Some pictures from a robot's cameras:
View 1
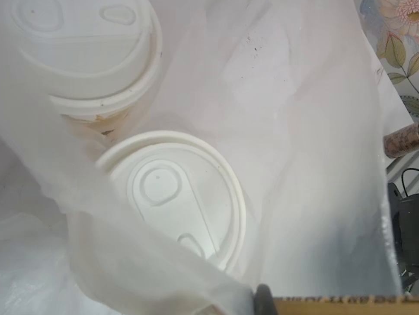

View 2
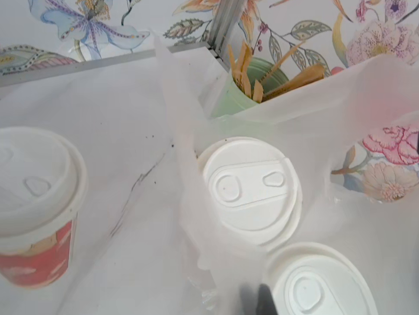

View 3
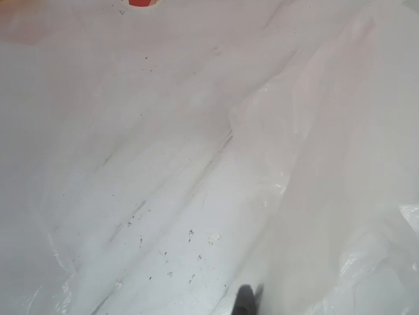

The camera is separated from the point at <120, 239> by 29.3 cm.
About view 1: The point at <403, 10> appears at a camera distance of 50.2 cm.
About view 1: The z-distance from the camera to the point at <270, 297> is 8.8 cm.
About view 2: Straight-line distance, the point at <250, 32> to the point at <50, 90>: 40.0 cm.
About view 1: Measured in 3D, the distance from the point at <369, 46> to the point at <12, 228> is 59.3 cm.
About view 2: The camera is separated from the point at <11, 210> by 21.2 cm.
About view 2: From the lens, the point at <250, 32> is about 63.6 cm away.
